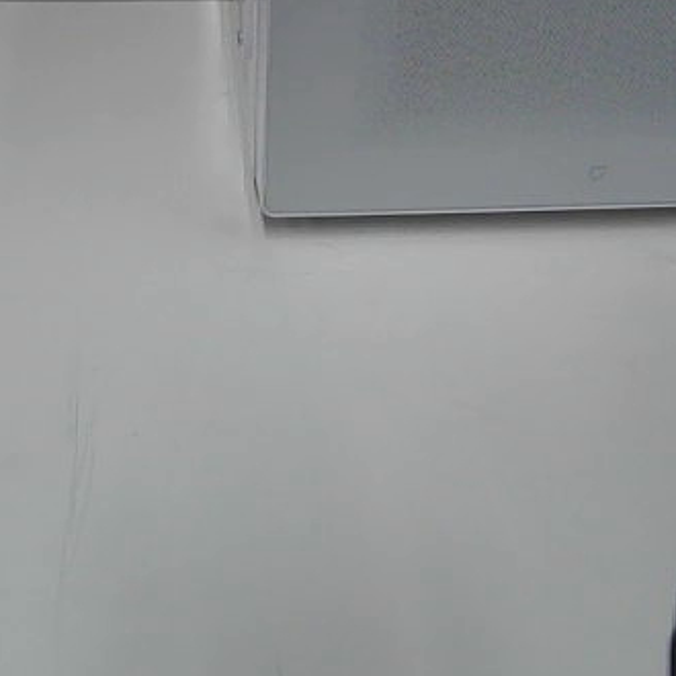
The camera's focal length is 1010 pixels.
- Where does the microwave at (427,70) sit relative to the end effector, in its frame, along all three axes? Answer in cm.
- Right 7.2 cm, up 3.7 cm, forward 39.1 cm
